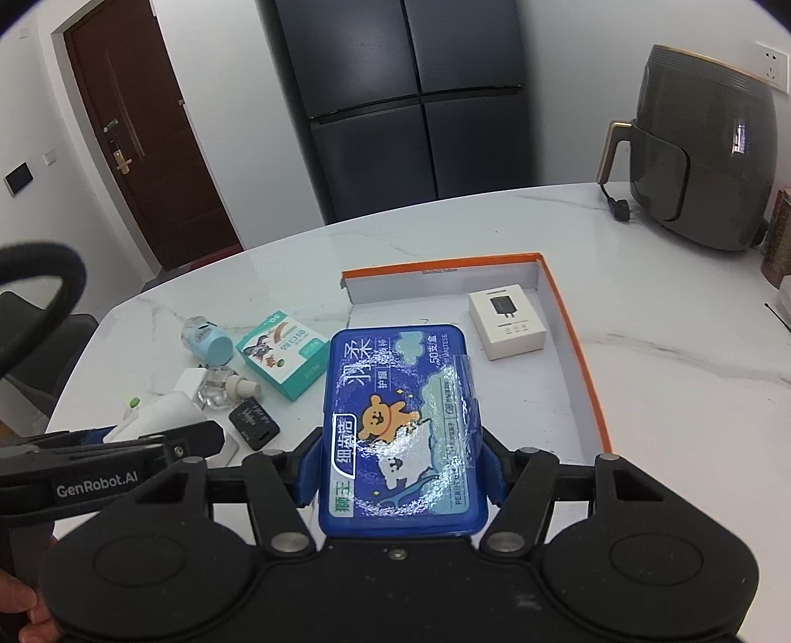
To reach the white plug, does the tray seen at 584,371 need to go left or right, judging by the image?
Left
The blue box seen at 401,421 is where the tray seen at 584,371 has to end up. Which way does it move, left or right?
Left
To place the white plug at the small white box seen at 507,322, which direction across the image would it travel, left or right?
Right
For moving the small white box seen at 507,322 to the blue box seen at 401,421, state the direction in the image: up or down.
Down
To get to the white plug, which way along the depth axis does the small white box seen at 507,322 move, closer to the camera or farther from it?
Closer
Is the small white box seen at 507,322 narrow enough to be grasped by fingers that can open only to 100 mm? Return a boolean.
True
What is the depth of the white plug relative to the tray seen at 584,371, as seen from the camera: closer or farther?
Closer
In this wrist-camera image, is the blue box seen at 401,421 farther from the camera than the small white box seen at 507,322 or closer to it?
Closer
